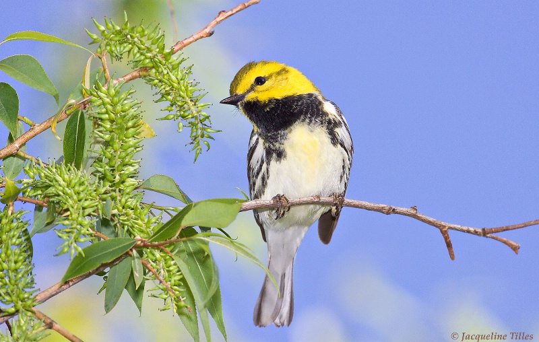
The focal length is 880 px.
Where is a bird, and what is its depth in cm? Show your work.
Location: (289, 169)
Edges: (289, 66), (291, 321)
Size in the image = sqrt((291 - 289)^2 + (321 - 66)^2) = 255 px
True size: about 10.8 cm
Distance = focal length * true size / size in the image = 880 * 10.8 / 255 = 37.3 cm
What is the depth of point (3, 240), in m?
0.233
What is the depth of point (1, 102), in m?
0.254
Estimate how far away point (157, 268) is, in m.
0.239
